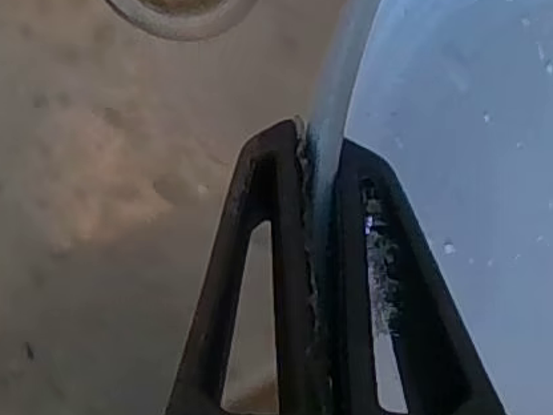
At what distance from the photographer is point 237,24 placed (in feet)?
1.789

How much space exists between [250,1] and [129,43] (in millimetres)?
87

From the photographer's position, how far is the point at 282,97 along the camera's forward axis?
1.808 feet

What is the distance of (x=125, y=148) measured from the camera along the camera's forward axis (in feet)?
1.655

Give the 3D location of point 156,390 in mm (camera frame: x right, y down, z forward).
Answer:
(-69, 103, 489)

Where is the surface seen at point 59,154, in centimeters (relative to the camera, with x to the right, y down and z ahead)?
(-12.5, -3.0, 48.8)

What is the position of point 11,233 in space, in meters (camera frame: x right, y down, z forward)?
(-0.147, 0.014, 0.471)

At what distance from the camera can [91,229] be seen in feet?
1.604

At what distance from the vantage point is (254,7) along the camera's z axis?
0.552 meters

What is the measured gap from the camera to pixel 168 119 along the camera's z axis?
51.8cm

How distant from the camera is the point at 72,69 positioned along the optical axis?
0.500 m

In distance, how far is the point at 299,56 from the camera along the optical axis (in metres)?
0.558

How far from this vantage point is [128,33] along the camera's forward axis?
0.517 metres

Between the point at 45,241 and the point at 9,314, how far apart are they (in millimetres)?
45

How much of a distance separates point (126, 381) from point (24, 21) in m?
0.215
